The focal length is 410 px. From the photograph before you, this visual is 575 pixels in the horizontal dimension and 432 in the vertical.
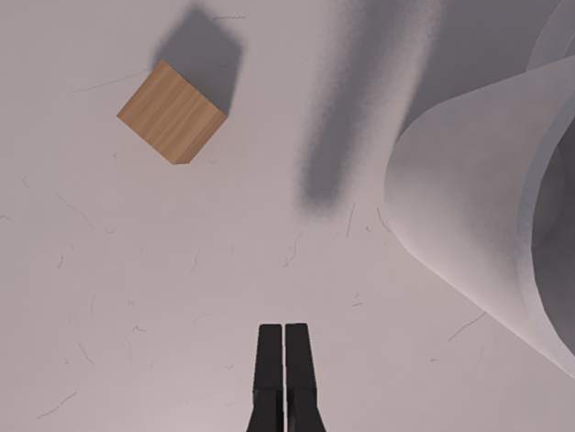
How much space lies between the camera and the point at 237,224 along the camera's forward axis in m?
0.178

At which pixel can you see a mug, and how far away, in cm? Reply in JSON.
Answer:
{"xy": [492, 185], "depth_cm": 8.6}

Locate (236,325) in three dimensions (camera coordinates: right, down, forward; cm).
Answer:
(-2.3, 4.9, 18.5)

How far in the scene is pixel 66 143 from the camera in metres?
0.173

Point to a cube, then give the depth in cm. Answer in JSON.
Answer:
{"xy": [171, 115], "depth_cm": 14.6}

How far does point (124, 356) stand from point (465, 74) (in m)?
0.191

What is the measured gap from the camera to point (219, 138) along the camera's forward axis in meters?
0.173

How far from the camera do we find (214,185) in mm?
176

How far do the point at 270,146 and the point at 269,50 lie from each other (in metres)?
0.038

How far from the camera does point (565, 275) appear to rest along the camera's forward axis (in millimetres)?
150

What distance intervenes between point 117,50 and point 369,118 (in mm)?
107

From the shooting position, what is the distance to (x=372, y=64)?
17.0 centimetres

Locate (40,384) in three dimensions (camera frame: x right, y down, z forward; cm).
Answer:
(-11.2, 7.7, 18.8)

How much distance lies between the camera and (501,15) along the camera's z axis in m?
0.167

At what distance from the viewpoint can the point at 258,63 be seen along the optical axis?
169mm

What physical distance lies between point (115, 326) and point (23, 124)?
3.72 inches
